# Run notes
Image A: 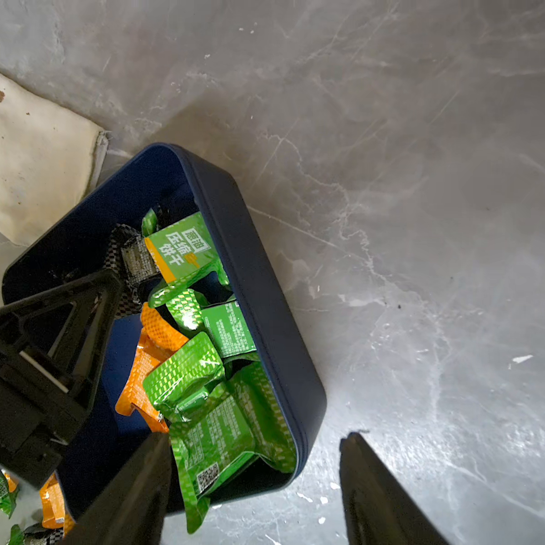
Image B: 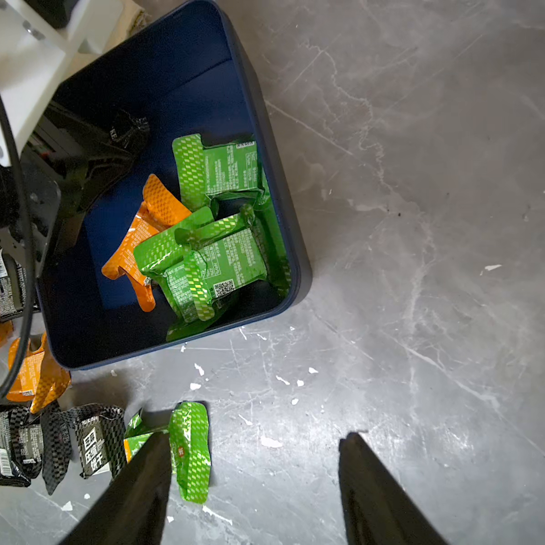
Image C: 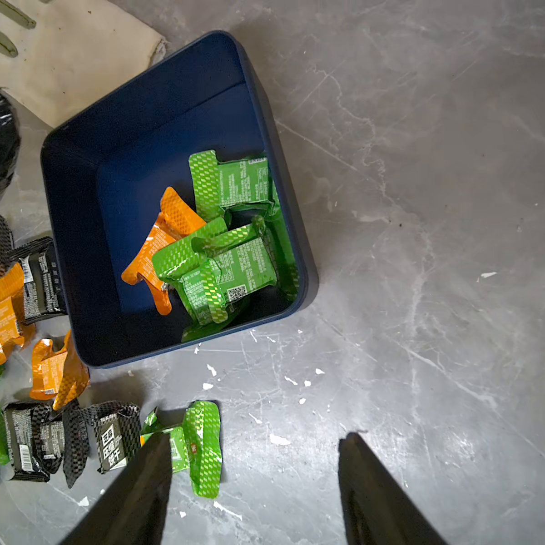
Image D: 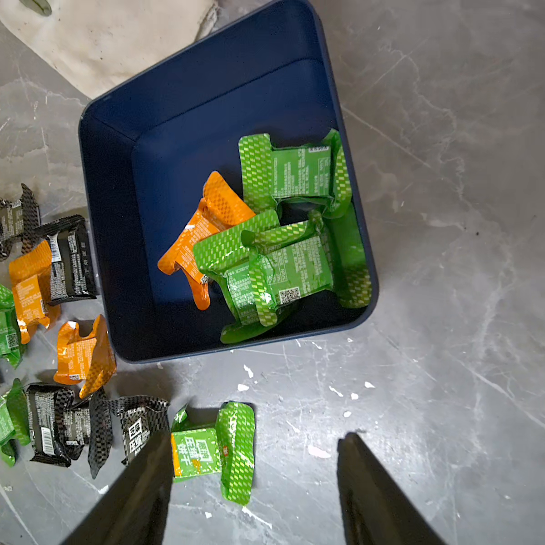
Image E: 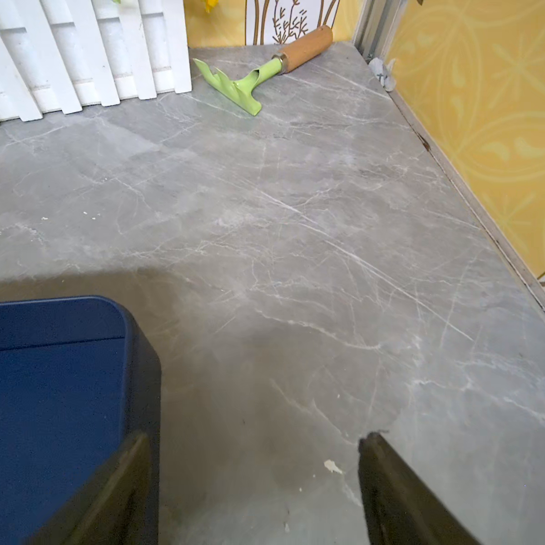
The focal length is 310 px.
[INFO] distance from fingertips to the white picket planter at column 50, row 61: 324 millimeters.
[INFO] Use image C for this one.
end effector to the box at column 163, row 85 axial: 219 millimeters.
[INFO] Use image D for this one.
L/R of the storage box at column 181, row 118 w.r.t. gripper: Left.
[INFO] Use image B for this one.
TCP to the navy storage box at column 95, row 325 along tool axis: 152 millimeters.
